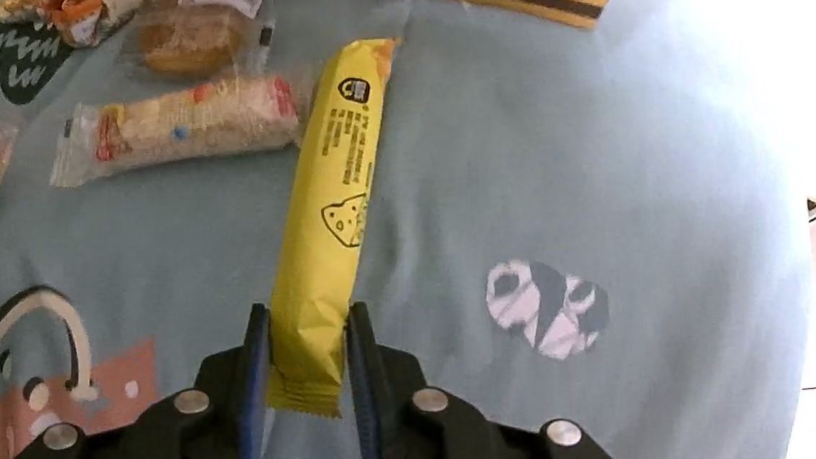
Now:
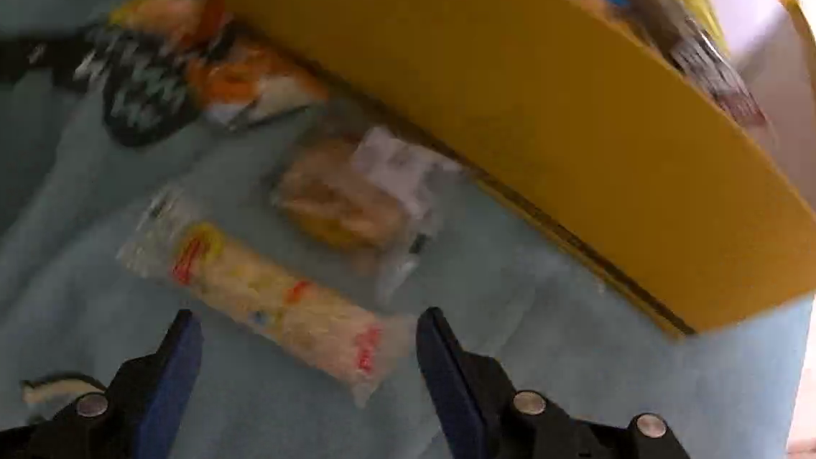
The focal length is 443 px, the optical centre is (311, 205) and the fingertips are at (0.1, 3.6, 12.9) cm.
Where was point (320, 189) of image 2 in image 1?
[161, 31]
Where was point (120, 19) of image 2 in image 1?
out of view
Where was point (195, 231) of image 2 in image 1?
[102, 114]
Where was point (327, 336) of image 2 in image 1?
[242, 107]
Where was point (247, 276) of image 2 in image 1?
[153, 110]
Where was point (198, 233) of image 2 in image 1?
[104, 113]
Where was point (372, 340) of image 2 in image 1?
[281, 87]
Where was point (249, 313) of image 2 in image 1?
[169, 136]
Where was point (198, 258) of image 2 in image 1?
[112, 127]
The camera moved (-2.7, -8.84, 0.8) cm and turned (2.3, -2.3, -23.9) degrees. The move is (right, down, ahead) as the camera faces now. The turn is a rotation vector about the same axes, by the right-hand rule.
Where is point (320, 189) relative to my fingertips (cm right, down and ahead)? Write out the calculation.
In image 1: (161, 31)
Lens distortion: too large to triangulate
Estimated depth ≈ 18.7 cm
Right of the camera = (x - centre x) × depth / focal length = (320 - 311) × 18.7 / 443 = 0.4 cm
Down from the camera = (y - centre y) × depth / focal length = (189 - 205) × 18.7 / 443 = -0.7 cm
Offset = (right, down, depth) - fingertips = (0.4, -0.7, 18.7) - (0.1, 3.6, 12.9) = (0.3, -4.3, 5.8) cm
If I closed now, would that point be between the fingertips? no
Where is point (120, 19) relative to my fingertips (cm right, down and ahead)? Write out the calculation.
In image 1: out of view, so can't triangulate
Estimated depth ≈ 24.2 cm
Right of the camera ≈ -12.0 cm
Down from the camera ≈ -11.7 cm
Offset = (right, down, depth) - fingertips = (-12.0, -11.7, 24.2) - (0.1, 3.6, 12.9) = (-12.1, -15.3, 11.3) cm
If I closed now, would that point be between the fingertips? no
